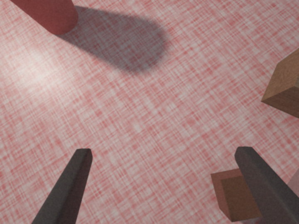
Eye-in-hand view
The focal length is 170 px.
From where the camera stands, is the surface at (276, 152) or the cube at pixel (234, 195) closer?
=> cube at pixel (234, 195)
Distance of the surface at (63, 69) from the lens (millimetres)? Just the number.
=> 225
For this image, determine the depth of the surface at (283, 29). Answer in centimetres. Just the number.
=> 21
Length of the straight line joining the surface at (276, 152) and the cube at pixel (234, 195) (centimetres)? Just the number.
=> 8
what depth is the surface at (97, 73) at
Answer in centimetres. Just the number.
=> 22
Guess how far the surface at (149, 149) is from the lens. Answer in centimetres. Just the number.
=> 20
